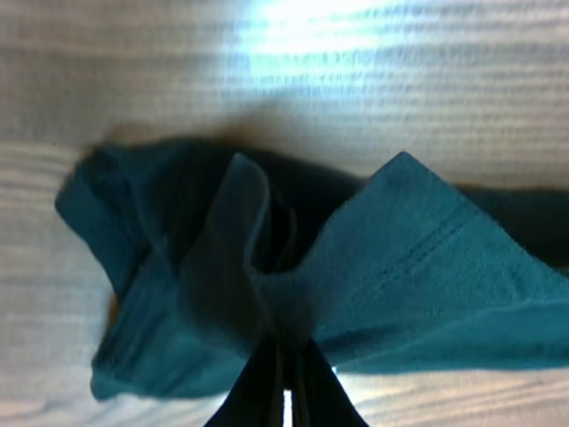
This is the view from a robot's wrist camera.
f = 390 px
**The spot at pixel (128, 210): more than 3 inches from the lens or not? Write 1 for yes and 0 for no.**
1

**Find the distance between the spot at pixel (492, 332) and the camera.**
9.9 inches

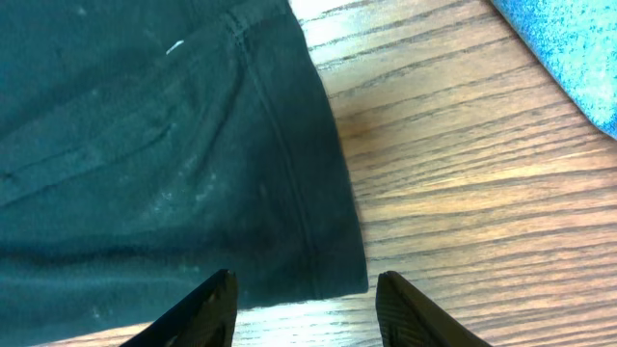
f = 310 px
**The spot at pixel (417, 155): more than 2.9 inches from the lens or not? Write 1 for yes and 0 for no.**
1

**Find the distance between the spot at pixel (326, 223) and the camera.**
5.5 inches

